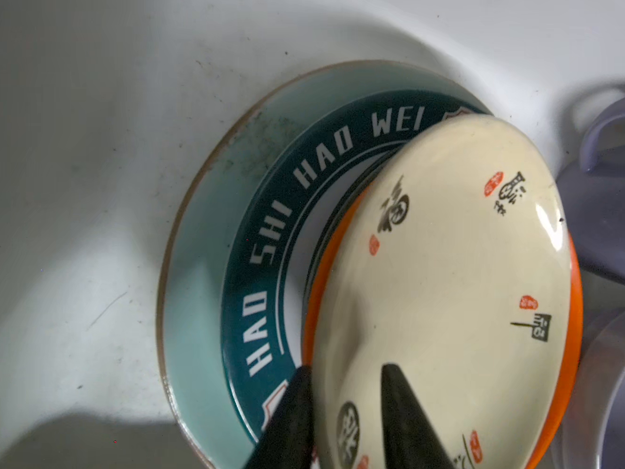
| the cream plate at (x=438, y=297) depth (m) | 0.124 |
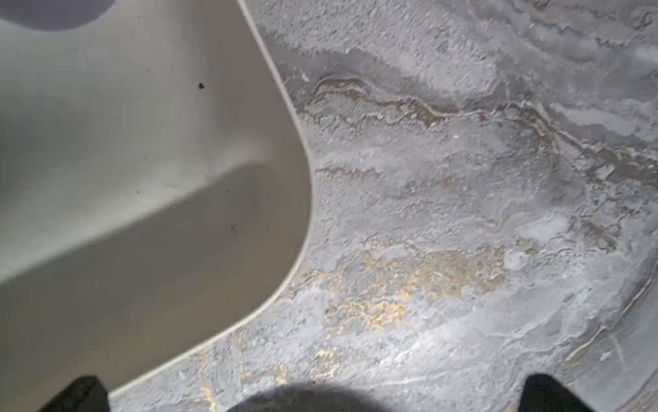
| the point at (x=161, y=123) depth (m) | 0.224 |
